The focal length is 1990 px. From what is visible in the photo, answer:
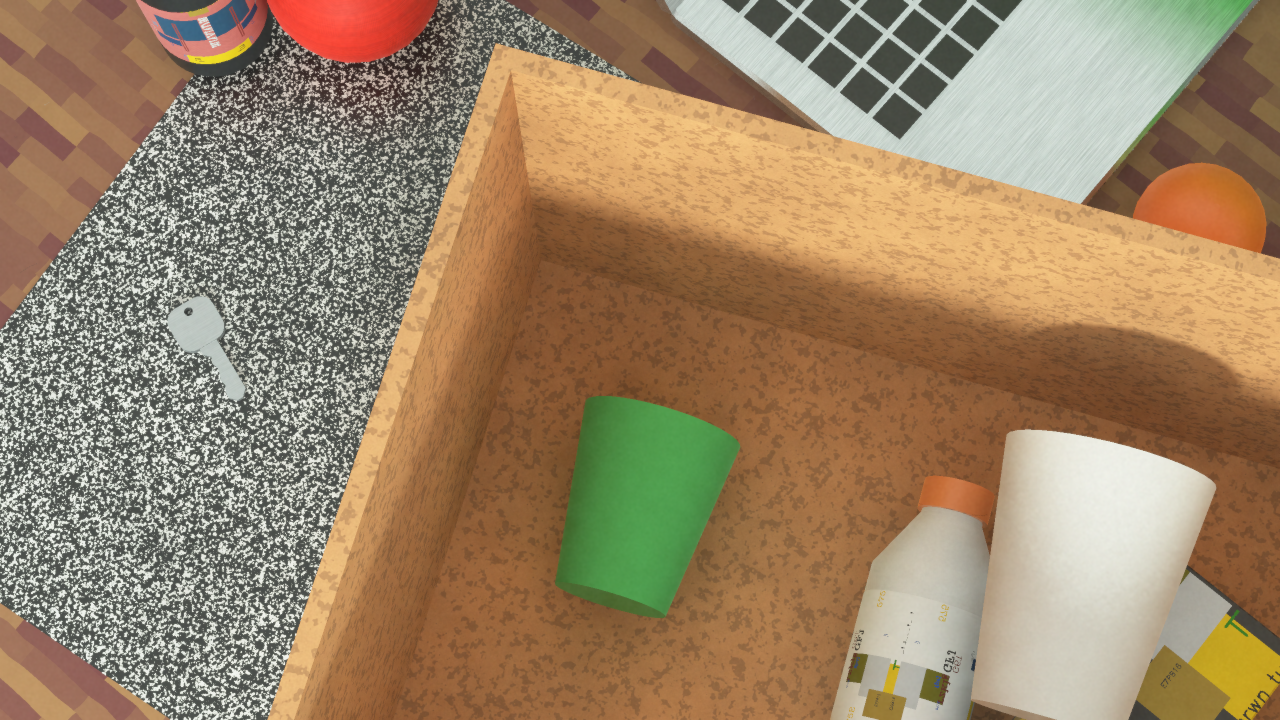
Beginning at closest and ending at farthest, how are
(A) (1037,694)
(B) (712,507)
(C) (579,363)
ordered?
(A) (1037,694) < (B) (712,507) < (C) (579,363)

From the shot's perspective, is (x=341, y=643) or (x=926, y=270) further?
(x=926, y=270)

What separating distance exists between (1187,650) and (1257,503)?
0.383ft

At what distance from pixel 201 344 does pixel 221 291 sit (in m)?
0.027

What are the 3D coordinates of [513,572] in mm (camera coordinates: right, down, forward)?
(-55, 92, 859)

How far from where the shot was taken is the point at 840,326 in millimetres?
859

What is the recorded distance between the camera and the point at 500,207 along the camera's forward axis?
0.744 metres

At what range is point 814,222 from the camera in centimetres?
74.3

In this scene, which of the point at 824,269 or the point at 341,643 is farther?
the point at 824,269

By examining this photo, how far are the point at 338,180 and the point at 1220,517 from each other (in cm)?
42.0

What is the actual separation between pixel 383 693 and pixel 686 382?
0.194 m

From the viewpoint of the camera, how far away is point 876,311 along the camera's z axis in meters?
0.824

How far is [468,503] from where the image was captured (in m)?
0.867

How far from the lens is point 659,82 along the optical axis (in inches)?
36.24

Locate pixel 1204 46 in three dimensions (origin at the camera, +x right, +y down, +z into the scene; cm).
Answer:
(25.8, -14.4, 91.2)

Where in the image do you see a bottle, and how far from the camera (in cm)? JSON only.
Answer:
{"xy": [922, 613], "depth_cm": 80.1}

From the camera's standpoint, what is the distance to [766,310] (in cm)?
86.8

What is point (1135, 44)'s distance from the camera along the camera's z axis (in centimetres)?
91.2
